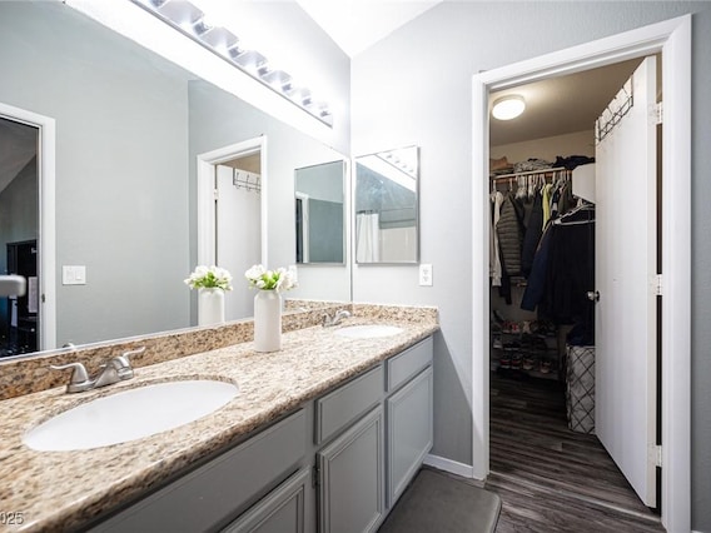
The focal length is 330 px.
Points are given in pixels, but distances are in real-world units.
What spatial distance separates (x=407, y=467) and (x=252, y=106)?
1.86 metres

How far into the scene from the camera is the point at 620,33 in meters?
1.48

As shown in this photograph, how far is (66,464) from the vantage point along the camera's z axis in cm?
56

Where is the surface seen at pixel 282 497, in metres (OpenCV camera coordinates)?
(-0.19, 0.59, 0.85)

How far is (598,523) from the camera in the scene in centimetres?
149

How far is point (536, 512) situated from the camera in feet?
5.12

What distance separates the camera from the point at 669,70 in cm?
139

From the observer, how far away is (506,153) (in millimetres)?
3845

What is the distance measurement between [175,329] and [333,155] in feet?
4.68

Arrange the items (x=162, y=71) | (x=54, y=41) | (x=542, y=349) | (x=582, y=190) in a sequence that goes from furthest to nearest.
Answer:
(x=542, y=349), (x=582, y=190), (x=162, y=71), (x=54, y=41)

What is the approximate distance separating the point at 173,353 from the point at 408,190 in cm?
147

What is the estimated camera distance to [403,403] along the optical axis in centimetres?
155

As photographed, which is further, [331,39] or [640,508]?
[331,39]

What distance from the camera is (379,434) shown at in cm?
134

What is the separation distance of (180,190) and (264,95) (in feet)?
2.54

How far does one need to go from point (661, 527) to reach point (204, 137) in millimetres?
2527

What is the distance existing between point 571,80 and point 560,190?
84 cm

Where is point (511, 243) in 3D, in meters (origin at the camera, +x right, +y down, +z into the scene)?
(1.47, -0.22, 3.18)

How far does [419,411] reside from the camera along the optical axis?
5.69 feet

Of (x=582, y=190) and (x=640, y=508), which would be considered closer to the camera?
(x=640, y=508)

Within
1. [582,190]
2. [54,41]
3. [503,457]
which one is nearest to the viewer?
[54,41]

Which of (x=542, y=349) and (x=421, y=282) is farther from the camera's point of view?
(x=542, y=349)

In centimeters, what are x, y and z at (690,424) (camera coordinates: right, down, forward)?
(136, 64, 137)
